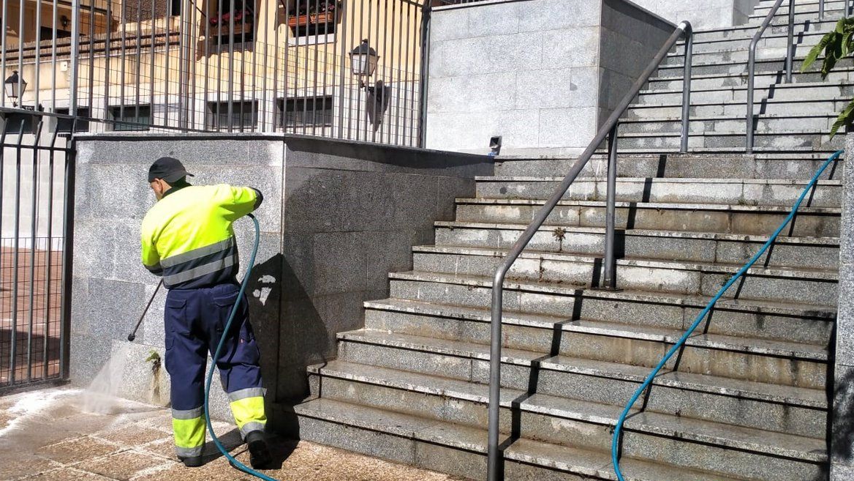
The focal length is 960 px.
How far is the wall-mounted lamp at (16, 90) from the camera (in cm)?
657.4
